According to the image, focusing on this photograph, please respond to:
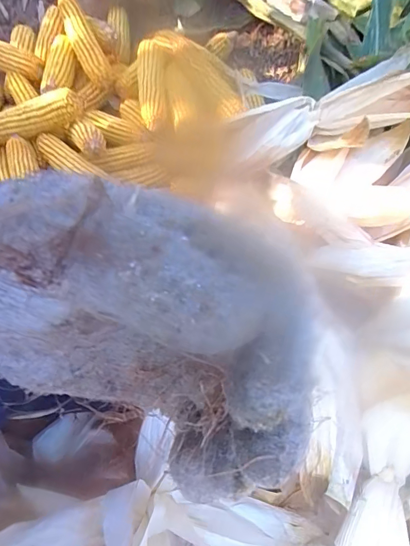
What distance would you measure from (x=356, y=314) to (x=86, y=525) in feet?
1.33

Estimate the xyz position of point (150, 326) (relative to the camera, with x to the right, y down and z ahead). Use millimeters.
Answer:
(-14, 16, 104)

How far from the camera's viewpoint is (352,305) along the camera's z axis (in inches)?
19.35

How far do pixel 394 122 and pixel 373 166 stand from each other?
0.07 metres

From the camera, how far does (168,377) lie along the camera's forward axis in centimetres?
16.0

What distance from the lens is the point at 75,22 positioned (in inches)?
39.51

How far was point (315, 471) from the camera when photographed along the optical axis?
1.389 feet

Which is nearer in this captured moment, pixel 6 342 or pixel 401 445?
pixel 6 342

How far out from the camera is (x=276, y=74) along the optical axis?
38.85 inches

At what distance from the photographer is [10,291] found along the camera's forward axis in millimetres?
119

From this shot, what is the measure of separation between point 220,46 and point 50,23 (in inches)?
15.40

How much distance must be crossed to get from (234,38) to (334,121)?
1.602 ft

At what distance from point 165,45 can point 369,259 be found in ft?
2.35

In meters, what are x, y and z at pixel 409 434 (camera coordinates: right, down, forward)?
(0.236, 0.190, 0.419)

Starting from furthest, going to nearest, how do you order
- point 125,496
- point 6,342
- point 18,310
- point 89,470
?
1. point 89,470
2. point 125,496
3. point 6,342
4. point 18,310

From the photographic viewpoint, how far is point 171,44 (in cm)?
97.3

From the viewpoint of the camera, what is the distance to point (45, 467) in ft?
1.61

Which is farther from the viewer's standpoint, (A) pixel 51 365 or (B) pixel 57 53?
(B) pixel 57 53

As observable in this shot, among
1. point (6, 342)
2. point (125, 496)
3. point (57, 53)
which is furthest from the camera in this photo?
point (57, 53)

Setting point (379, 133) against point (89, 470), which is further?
point (379, 133)

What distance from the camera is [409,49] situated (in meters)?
0.77

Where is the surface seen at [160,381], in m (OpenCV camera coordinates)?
(-0.019, 0.048, 0.162)

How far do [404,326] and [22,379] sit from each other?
45.7cm
